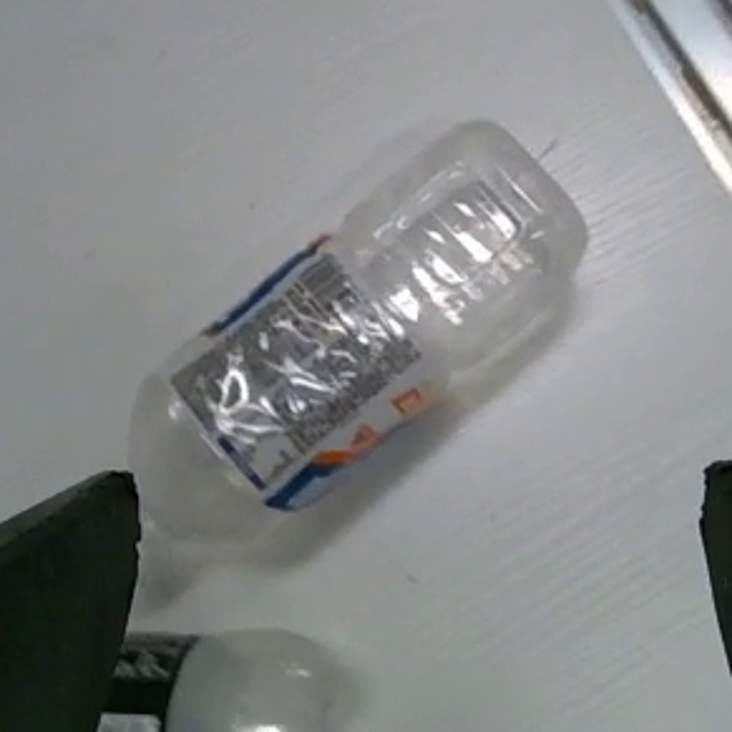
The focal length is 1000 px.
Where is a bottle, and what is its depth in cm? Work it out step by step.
Location: (454, 262)
Opposite edges: (273, 271), (398, 426)
Span in the image = sqrt((398 - 273)^2 + (426 - 271)^2) = 199 px
Physical span ≈ 6.4 cm
Depth = focal length * physical span / span in the image = 1000 * 6.4 / 199 = 32.2 cm
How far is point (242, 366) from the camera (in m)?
0.310
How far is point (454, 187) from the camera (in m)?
0.325
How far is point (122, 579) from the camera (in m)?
0.140
